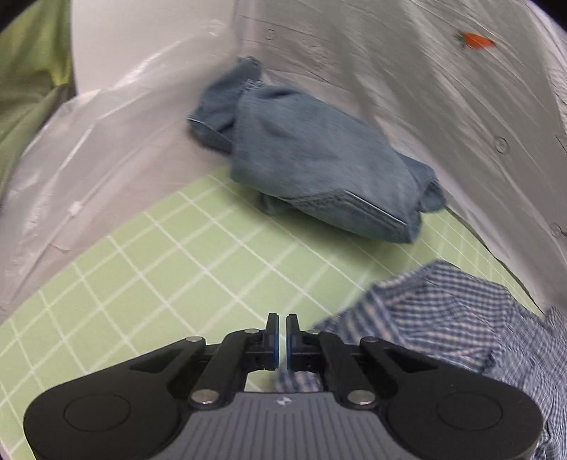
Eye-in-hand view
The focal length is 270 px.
Question: Say the depth of the spot at pixel (477, 319). Give it in inches.
Answer: 10.3 in.

Question: Estimate depth: the spot at pixel (139, 121). Give it in inches.
Answer: 11.6 in.

Question: The spot at pixel (246, 203) and the spot at pixel (263, 54): which of them is farther from the lens?
Answer: The spot at pixel (263, 54).

Question: How far does the spot at pixel (348, 220) lie from the point of view of this shot in inches?
Answer: 10.1 in.

Question: does the spot at pixel (453, 207) exceed 34 in in distance from the camera
Answer: Nope.

